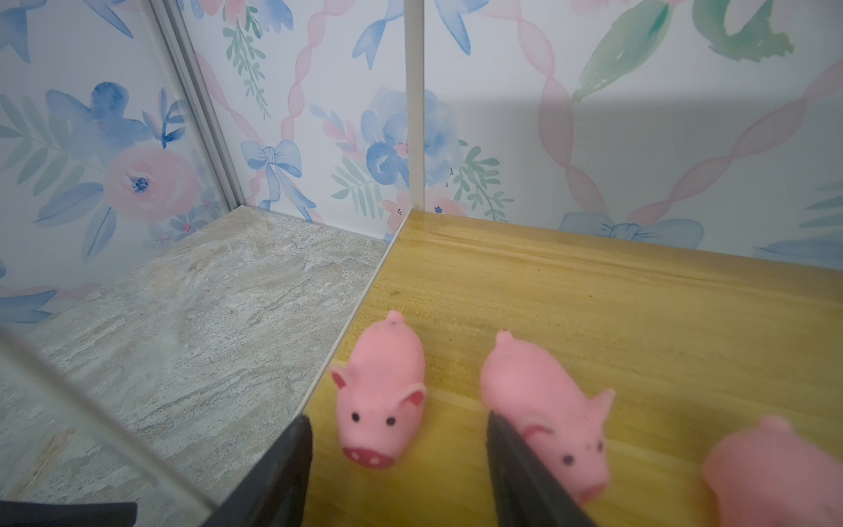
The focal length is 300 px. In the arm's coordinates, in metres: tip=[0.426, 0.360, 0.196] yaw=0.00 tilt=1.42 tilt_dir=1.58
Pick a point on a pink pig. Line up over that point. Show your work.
Pink pig: pixel (382, 396)
Going straight down, the gripper lands at: (395, 432)
Error right in the picture ≈ -0.004 m
Error up in the picture ≈ 0.006 m
Picture right, in the arm's axes = (cos(yaw), sin(yaw)) = (cos(0.00), sin(0.00)) = (1.000, 0.000)
Picture up, in the arm's axes = (-sin(yaw), cos(yaw)) = (0.000, 1.000)
Move = error right × picture right + error up × picture up = -0.004 × (1.000, 0.000) + 0.006 × (0.000, 1.000) = (-0.004, 0.006) m
New position = tip + move = (0.426, 0.360) + (-0.004, 0.006) = (0.422, 0.366) m
Distance to move = √((-0.004)² + 0.006²) = 0.007 m
Lined up to begin with (within 0.02 m)? 0.007 < 0.02, so yes
